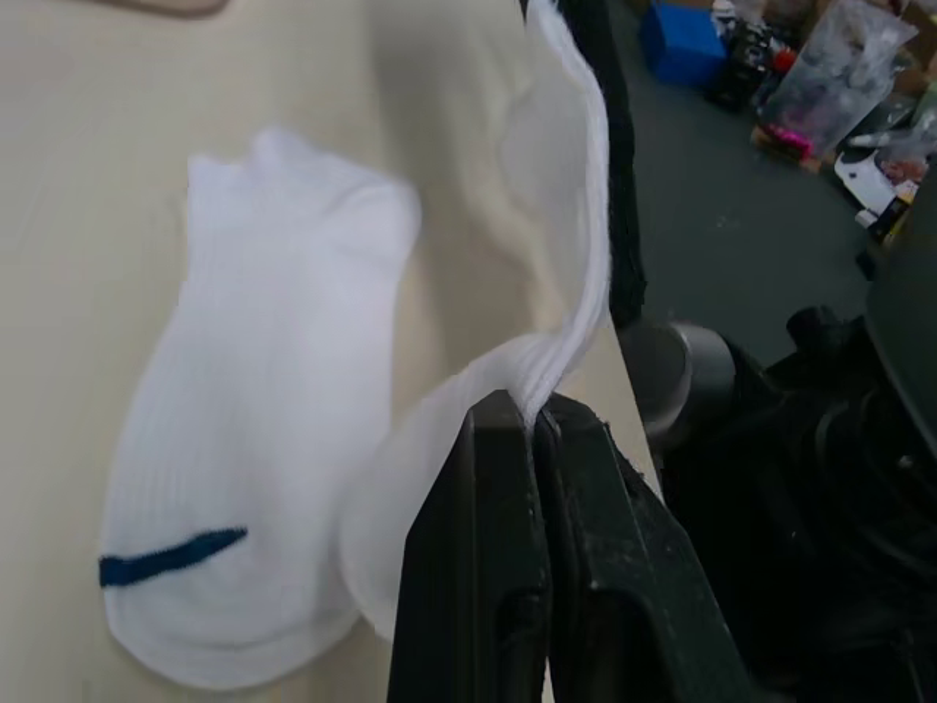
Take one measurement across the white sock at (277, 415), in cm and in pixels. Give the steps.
True size: about 8.3 cm
Opposite edges: (136, 390), (385, 434)
Size in the image = sqrt((385 - 136)^2 + (434 - 390)^2) = 253 px
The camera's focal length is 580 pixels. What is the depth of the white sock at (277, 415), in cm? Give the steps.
Depth = focal length * true size / size in the image = 580 * 8.3 / 253 = 19.0 cm
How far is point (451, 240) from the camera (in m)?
0.261
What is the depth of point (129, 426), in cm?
18.2
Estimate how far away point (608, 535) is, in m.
0.060
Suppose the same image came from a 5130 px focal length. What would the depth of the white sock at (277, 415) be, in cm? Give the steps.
Depth = focal length * true size / size in the image = 5130 * 8.3 / 253 = 168.3 cm
